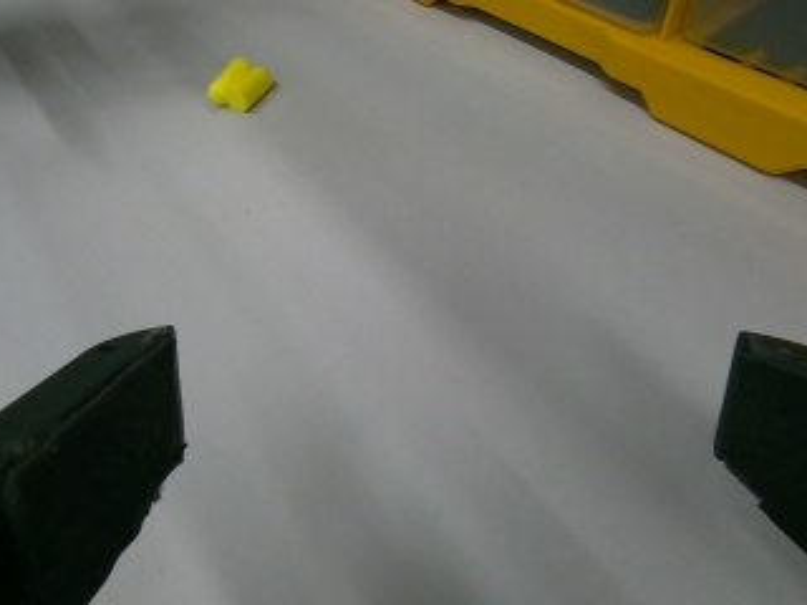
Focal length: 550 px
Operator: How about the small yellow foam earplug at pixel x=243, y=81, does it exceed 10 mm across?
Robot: Yes.
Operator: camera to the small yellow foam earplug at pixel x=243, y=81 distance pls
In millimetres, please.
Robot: 246 mm.
